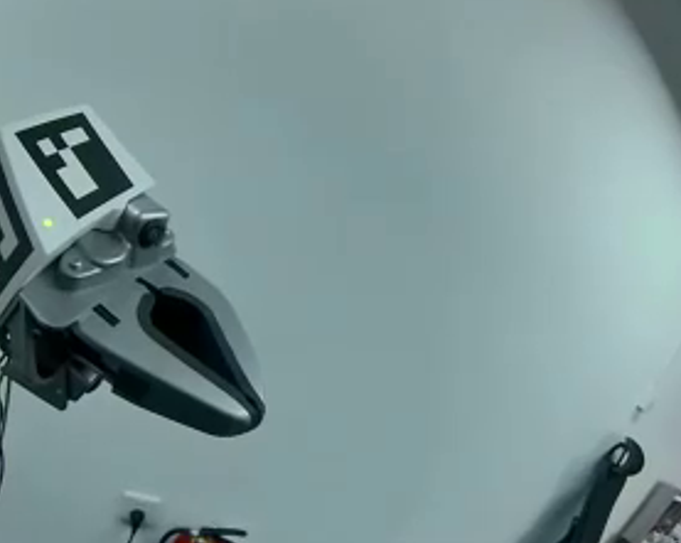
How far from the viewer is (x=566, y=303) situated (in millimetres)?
981

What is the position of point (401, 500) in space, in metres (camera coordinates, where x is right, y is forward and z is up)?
(0.167, 0.982, -0.695)

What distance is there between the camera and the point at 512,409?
1022 millimetres

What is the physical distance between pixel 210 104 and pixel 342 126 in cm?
24.2

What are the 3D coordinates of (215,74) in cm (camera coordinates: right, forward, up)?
(-22.7, 66.7, 35.1)

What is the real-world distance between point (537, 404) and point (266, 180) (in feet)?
3.379

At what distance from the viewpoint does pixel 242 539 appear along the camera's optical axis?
0.862 meters

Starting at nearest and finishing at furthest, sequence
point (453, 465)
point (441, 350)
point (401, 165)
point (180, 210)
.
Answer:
point (180, 210) → point (401, 165) → point (441, 350) → point (453, 465)

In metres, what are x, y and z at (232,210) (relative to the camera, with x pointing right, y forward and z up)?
(-0.200, 0.722, 0.117)

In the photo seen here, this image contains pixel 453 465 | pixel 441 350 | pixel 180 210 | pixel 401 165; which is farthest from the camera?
pixel 453 465

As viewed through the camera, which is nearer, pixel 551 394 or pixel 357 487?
pixel 357 487

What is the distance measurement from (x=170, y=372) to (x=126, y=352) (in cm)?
2.4

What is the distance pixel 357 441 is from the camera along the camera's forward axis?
0.895 metres

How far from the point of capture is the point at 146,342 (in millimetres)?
184

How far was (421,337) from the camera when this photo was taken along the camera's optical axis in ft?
2.884

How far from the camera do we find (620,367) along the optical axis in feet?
3.743

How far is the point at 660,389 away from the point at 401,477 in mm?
1376

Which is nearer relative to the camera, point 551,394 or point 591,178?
point 591,178

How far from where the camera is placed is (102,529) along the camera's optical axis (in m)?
0.743

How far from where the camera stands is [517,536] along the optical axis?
1230mm

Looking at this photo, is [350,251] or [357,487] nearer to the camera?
[350,251]

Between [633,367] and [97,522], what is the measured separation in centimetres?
187.4

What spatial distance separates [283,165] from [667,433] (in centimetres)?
230.5
